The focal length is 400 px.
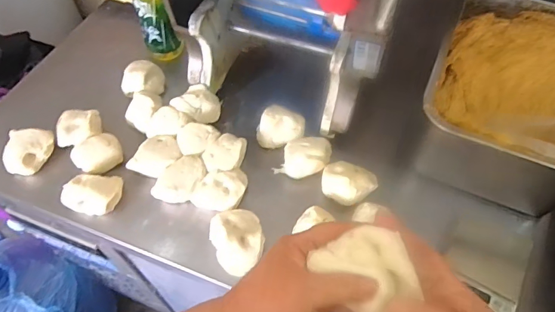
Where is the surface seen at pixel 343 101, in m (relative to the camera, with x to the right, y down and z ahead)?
(0.102, -0.085, 0.623)

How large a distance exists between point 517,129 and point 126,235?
56.3 cm

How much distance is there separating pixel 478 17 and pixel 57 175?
0.74 m

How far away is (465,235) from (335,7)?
14.80 inches

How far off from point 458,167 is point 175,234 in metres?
0.44

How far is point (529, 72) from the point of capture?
0.61 m

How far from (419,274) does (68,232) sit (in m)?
0.64

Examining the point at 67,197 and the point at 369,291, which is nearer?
the point at 369,291

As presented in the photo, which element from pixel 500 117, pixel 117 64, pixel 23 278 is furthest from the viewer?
pixel 23 278

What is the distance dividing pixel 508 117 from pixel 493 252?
210 millimetres

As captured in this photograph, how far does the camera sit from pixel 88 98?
31.23 inches

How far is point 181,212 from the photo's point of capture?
24.50 inches

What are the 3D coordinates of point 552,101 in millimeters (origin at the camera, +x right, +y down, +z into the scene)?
(415, -83, 600)

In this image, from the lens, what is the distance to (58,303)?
961mm

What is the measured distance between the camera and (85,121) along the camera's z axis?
66.2 cm

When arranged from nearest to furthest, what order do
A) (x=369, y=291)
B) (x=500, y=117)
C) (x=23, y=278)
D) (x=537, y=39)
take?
(x=369, y=291)
(x=500, y=117)
(x=537, y=39)
(x=23, y=278)

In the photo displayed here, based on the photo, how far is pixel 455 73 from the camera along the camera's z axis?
604 mm

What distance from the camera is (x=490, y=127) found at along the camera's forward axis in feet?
1.65

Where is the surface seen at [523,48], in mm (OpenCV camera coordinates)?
(381, -166, 616)

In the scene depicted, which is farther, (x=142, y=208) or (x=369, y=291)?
(x=142, y=208)

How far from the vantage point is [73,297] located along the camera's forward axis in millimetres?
1030

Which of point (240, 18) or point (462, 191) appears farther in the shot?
point (240, 18)

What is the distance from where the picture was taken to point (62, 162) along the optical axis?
659 mm
